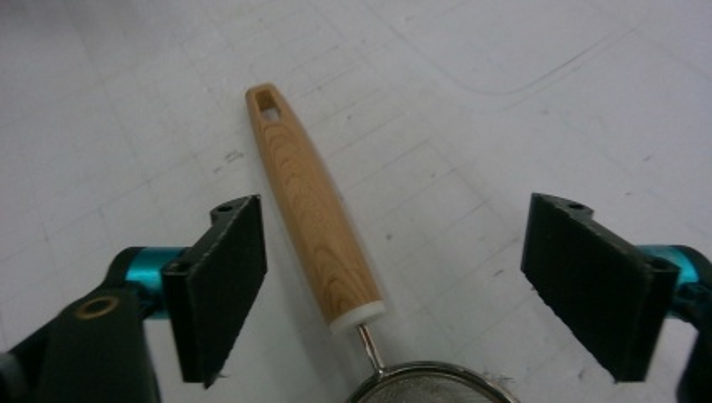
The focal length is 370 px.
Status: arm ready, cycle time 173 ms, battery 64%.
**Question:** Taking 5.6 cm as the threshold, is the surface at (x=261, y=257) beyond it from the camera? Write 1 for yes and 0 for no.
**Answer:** 1

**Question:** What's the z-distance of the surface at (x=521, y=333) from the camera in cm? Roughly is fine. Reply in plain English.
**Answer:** Looks like 13 cm.

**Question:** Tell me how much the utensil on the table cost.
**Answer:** I can't tell what the utensil cost from this photo.

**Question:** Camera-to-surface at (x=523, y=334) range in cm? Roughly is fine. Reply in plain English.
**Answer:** Roughly 13 cm from the viewpoint.

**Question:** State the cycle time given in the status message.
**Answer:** The cycle time is 173 ms.

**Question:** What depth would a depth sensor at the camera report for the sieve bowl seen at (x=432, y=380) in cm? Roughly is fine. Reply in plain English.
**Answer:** Depth: 13 cm.

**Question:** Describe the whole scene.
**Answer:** A strainer with a wood-grain handle lies on a pale, scuffed surface marked with faint lines. Its metal mesh end is partly cut off at the bottom of the view. Two dark gripper fingers with teal parts reach in from the left and right.

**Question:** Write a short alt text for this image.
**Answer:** A wood-look handled strainer lying on a worn white surface between two black gripper fingers.

